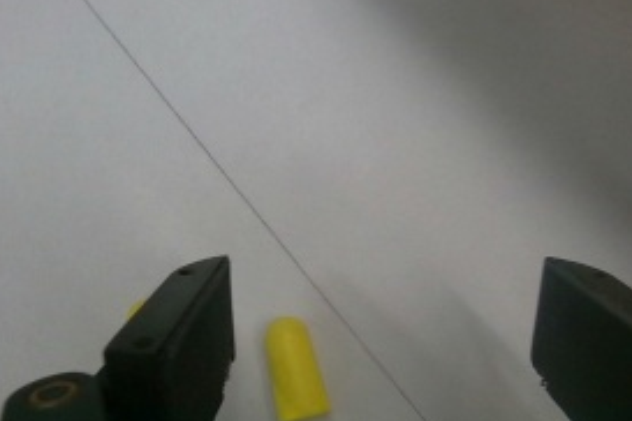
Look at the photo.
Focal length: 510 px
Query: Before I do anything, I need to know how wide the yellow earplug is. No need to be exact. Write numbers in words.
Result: One centimetre.
